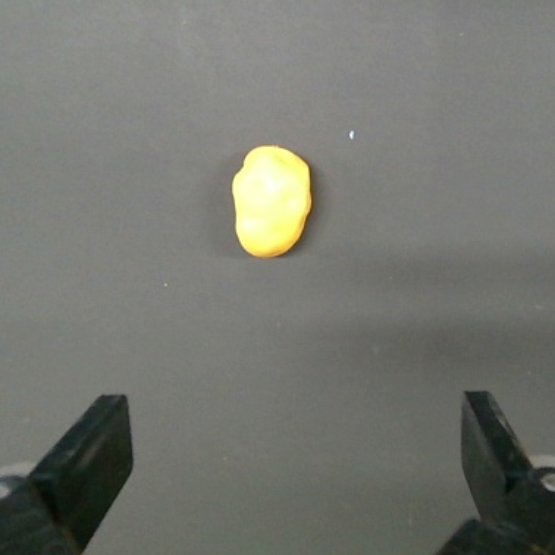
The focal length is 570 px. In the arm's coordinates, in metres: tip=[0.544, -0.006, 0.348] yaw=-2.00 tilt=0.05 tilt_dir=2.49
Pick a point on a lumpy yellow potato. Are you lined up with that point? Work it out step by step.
Lumpy yellow potato: at (272, 182)
Spot straight below the gripper: (327, 228)
Gap right in the image: about -0.043 m
Gap up in the image: about 0.046 m
Image right, in the arm's axes = (cos(yaw), sin(yaw)) = (cos(-2.00), sin(-2.00)) = (-0.416, -0.909)
Image up, in the arm's axes = (-sin(yaw), cos(yaw)) = (0.909, -0.416)
Move = gap right * image right + gap up * image up = -0.043 * (-0.416, -0.909) + 0.046 * (0.909, -0.416) = (0.060, 0.020) m
New position = tip + move = (0.544, -0.006) + (0.060, 0.020) = (0.604, 0.014) m
Distance to move = sqrt(0.060^2 + 0.020^2) = 0.063 m
Lined up (within 0.02 m)? 0.063 >= 0.02, so no
